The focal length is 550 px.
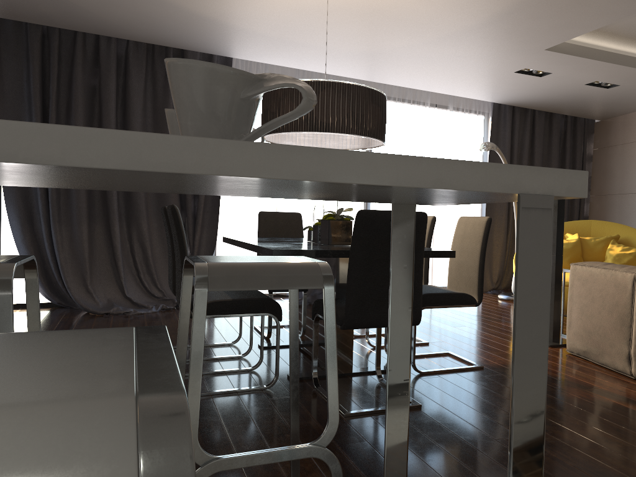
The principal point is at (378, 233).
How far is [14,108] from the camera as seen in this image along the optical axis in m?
4.88

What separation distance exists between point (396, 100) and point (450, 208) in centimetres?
162

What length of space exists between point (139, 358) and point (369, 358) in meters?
3.29

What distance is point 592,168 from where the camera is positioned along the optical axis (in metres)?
8.26

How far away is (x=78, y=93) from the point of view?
4984 millimetres

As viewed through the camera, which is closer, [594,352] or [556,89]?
[594,352]

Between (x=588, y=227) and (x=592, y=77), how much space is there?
1.68m

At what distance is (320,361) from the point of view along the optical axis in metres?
3.39

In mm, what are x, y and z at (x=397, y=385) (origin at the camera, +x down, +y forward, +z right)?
(390, 1399, 48)

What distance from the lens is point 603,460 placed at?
2.15m

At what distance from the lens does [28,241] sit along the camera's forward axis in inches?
195

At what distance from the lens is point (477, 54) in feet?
16.8

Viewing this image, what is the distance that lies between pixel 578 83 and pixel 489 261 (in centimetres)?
252

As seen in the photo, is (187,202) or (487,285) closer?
(187,202)

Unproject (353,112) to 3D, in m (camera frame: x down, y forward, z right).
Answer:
(-0.71, 3.21, -0.15)

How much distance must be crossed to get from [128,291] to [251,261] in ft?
14.1

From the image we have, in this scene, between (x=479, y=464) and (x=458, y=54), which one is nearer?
(x=479, y=464)

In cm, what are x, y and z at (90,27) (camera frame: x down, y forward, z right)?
(-177, 469, -247)

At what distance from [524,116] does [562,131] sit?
2.64 feet

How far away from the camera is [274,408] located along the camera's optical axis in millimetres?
2612

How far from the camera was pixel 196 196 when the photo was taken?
570cm

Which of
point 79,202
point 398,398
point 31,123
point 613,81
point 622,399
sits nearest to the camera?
point 31,123

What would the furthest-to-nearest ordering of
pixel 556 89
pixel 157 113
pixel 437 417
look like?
pixel 556 89 > pixel 157 113 > pixel 437 417
